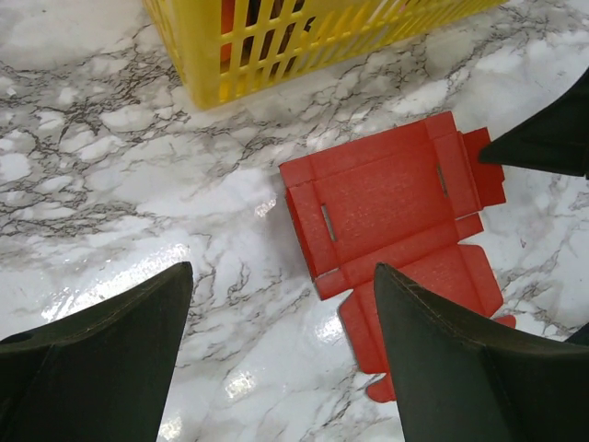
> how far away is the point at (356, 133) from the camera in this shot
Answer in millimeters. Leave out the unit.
344
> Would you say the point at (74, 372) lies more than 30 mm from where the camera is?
Yes.
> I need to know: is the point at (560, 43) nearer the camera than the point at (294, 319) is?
No.
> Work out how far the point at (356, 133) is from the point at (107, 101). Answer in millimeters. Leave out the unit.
218
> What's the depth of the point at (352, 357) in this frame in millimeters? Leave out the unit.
312
